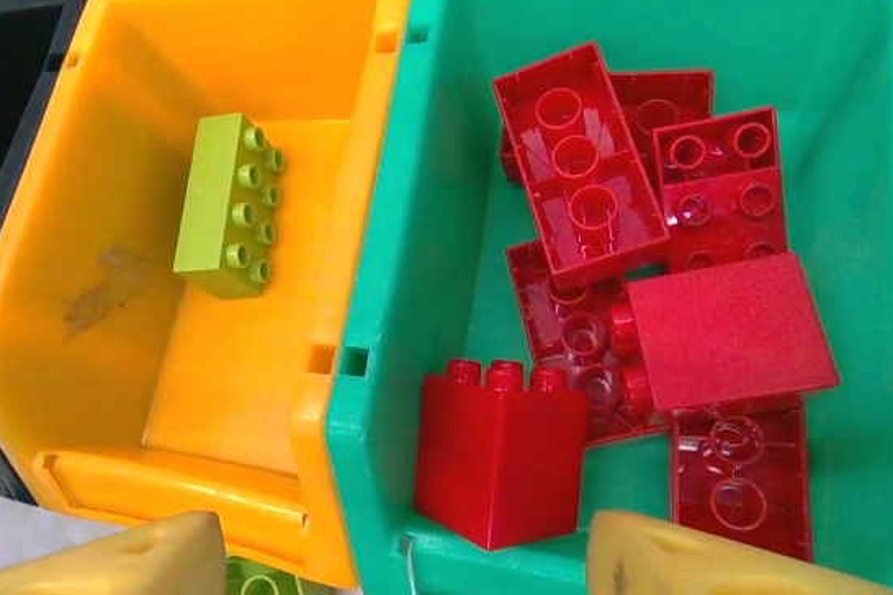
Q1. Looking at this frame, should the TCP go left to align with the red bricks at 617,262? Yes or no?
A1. no

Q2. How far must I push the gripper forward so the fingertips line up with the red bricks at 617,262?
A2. 8.9cm

